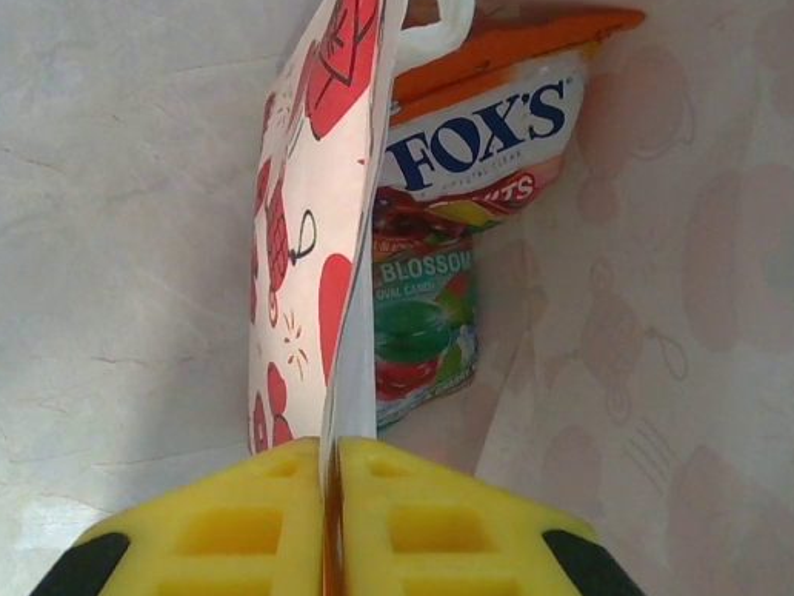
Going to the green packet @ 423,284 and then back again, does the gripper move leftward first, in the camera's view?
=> no
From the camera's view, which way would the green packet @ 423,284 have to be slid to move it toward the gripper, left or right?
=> left
